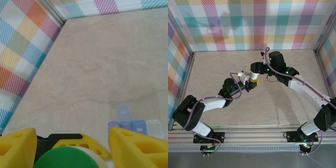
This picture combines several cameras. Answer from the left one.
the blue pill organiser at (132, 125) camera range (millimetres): 321
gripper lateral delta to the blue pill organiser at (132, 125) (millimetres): 137 right
